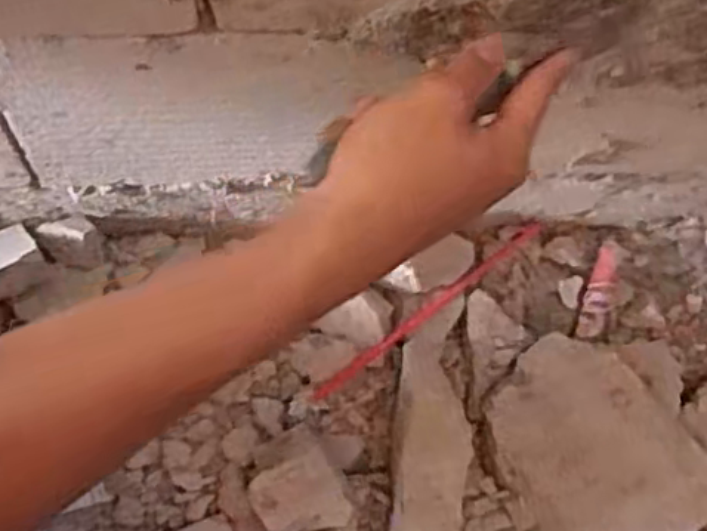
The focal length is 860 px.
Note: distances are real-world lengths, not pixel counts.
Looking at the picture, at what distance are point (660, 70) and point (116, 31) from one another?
323 mm

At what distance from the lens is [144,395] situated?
335 millimetres

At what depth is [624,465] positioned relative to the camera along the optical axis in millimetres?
731

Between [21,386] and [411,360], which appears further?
[411,360]

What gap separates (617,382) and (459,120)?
1.520ft

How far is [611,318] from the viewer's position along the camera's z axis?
2.744 ft

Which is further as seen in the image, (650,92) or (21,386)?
(650,92)

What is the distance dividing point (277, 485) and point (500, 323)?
0.249 m

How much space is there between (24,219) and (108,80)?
243mm

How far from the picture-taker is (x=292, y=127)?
0.578 metres

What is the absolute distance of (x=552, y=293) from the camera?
2.708 ft

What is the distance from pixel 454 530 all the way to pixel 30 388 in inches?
16.89

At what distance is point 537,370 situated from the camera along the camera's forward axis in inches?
29.51

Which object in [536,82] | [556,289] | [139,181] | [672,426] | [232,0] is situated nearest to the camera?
[536,82]

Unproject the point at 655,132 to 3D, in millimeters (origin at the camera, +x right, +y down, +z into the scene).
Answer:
(216, -95, 639)

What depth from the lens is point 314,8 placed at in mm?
451

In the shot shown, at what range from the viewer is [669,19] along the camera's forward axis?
1.585 feet

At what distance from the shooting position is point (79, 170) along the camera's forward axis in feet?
2.013

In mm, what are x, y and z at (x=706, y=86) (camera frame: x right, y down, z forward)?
(223, -114, 567)

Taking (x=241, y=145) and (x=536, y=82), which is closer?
(x=536, y=82)

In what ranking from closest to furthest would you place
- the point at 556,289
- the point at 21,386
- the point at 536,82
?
the point at 21,386 < the point at 536,82 < the point at 556,289

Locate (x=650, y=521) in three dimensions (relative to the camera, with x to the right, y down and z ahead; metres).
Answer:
(0.244, 0.211, 0.730)

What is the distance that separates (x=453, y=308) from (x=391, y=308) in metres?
0.055
